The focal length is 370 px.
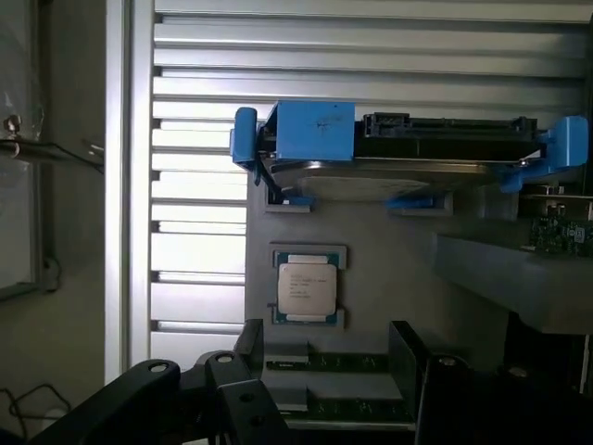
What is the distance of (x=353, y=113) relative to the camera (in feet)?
0.398

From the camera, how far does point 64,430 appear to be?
70mm

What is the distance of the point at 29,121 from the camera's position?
3.208 feet

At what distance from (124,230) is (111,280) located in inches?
1.60

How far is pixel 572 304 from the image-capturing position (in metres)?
0.139

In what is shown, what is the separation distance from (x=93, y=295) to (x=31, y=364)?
317mm

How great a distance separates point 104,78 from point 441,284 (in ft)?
3.801

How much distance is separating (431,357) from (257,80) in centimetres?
23.8

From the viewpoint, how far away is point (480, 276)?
19.7 cm

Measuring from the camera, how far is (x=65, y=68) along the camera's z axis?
3.549ft

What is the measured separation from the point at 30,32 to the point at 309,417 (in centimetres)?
125.4

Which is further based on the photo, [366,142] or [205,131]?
[205,131]

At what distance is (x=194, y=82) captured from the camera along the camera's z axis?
0.915ft

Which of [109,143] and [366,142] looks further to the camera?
[109,143]

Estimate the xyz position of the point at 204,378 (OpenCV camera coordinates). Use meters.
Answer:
(-0.026, 0.042, 0.102)

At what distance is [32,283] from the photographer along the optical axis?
1057 millimetres

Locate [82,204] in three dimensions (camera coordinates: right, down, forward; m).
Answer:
(-0.659, -0.069, 1.117)

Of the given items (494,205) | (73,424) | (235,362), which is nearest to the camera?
(73,424)

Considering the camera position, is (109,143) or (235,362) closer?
(235,362)

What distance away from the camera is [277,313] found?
26.9 centimetres

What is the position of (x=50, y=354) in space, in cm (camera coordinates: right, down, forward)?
(-78.5, 40.9, 115.4)

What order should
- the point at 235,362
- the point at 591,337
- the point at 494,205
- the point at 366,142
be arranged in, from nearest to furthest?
the point at 235,362 < the point at 366,142 < the point at 591,337 < the point at 494,205

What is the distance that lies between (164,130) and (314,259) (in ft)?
0.500
